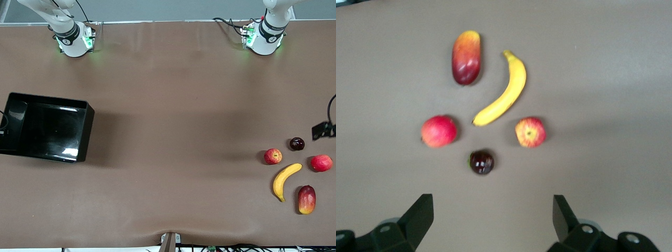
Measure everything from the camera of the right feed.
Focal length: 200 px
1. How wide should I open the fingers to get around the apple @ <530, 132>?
Somewhere near 6.3 centimeters.
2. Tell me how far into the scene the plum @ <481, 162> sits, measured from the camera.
It's 47.4 centimeters away.
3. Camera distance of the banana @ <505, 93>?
The banana @ <505, 93> sits about 46.1 centimeters away.
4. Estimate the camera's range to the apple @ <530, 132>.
Depth: 44.6 centimeters.
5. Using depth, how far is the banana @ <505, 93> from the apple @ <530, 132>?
Roughly 10.3 centimeters.
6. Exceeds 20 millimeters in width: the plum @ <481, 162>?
yes
